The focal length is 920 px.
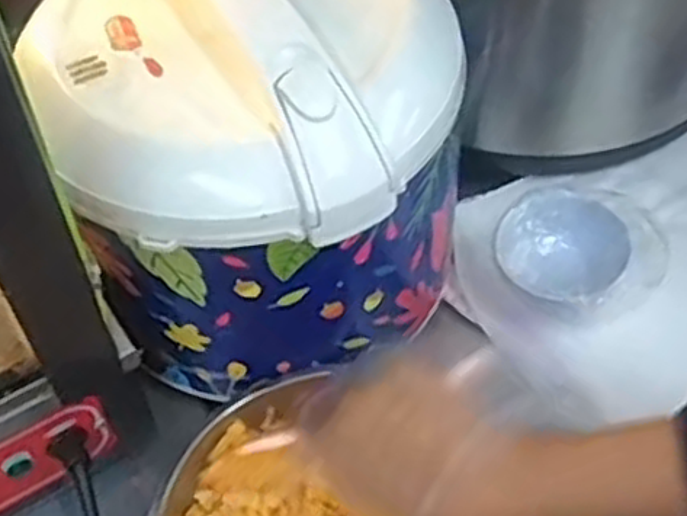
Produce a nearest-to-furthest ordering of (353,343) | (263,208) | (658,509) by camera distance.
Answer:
1. (658,509)
2. (263,208)
3. (353,343)

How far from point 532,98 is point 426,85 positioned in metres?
0.197

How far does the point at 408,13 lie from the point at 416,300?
17.5 cm

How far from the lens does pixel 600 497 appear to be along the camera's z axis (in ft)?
1.328

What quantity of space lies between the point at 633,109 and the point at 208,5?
1.245 ft

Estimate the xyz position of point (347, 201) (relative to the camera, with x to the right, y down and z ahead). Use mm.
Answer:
(2, -28, 454)

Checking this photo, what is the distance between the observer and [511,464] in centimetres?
42.0

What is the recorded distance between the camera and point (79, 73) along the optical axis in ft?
1.579

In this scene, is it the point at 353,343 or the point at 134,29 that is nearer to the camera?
the point at 134,29

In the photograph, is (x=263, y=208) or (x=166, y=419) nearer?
(x=263, y=208)

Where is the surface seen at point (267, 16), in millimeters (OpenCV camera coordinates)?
(-39, -123, 475)

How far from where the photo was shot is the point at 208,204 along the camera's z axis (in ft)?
1.481

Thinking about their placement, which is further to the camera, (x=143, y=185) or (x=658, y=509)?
(x=143, y=185)

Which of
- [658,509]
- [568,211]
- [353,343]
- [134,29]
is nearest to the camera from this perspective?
[658,509]

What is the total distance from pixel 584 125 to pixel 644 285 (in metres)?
0.169

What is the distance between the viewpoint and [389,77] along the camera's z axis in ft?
1.746

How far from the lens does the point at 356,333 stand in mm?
560

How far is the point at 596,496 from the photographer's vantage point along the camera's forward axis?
0.405 metres

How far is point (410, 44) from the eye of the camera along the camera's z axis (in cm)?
52.9

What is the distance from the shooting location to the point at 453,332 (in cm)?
65.2

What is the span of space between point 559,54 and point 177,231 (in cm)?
35.8

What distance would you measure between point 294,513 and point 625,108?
41.0cm

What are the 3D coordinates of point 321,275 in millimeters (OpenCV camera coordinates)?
(-12, 10, 505)
